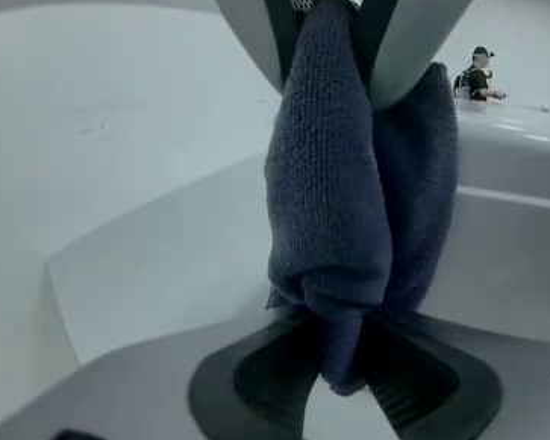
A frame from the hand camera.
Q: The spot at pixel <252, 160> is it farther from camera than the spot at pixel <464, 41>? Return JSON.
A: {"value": false}
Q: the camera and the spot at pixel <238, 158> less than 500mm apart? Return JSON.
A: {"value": false}
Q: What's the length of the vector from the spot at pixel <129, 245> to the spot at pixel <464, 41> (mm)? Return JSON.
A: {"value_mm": 4281}
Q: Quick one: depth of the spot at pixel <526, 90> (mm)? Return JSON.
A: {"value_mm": 1715}
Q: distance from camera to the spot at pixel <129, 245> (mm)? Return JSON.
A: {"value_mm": 535}
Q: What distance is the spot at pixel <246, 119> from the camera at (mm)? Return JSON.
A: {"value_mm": 931}
